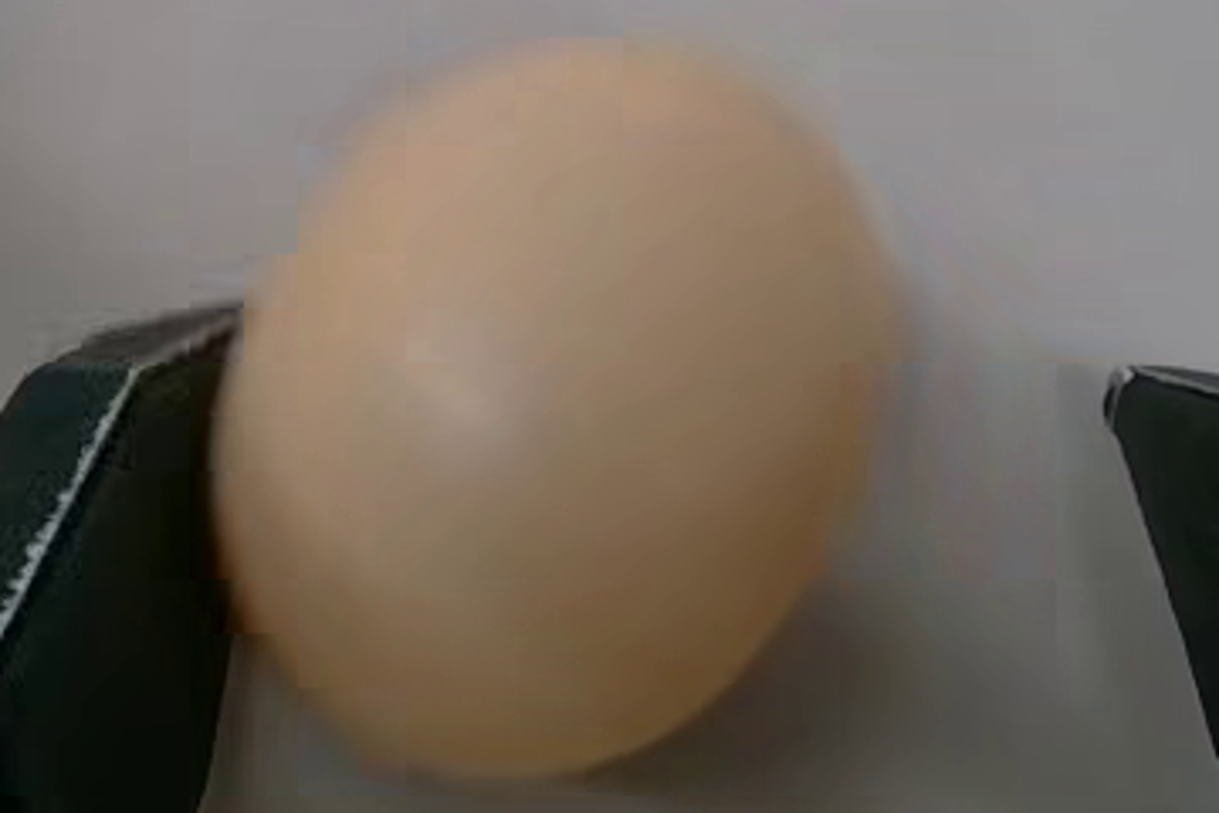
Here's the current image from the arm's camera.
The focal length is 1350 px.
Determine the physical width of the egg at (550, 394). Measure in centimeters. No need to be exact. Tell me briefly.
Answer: To grasp the egg at (550, 394), the gripper must open about 4 cm.
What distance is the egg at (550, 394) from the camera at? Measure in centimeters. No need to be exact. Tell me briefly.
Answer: The z-distance from the camera to the egg at (550, 394) is 7 cm.
